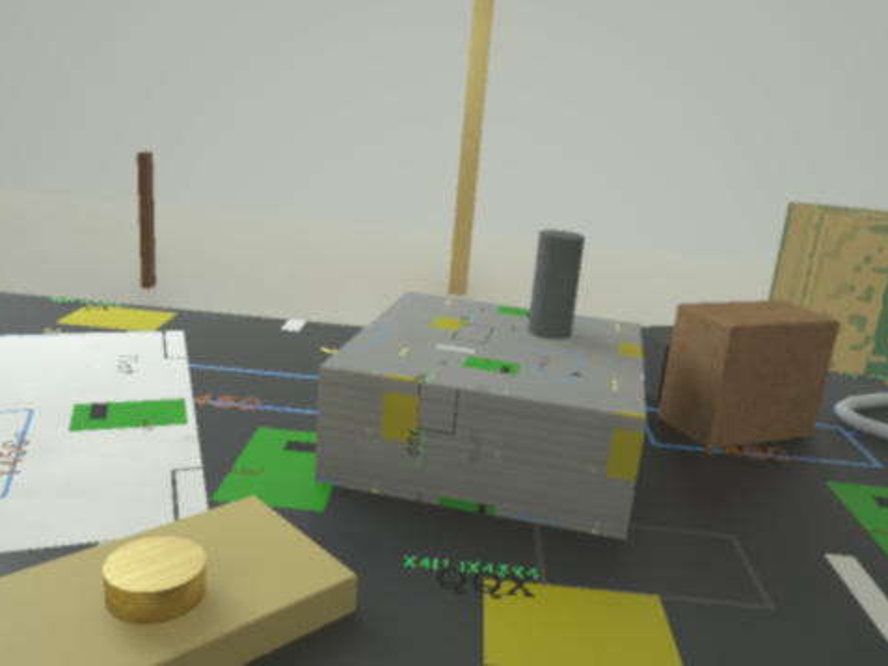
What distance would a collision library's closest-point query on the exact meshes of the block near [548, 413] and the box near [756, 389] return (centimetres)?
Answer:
1.5 cm.
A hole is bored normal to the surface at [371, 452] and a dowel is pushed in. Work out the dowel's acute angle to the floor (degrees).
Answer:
0°.
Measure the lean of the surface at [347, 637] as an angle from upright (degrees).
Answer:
90°.
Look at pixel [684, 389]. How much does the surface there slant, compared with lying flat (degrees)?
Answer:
90°.
